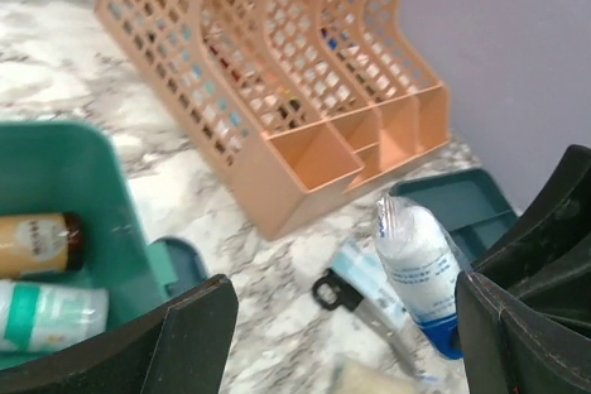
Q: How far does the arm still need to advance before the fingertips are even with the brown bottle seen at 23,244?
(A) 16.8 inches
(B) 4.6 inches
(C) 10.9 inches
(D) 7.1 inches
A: B
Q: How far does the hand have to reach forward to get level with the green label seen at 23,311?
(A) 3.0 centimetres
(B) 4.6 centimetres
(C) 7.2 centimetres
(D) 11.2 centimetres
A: C
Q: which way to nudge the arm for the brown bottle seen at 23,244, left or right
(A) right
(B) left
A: B
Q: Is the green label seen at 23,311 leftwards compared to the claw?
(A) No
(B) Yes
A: B
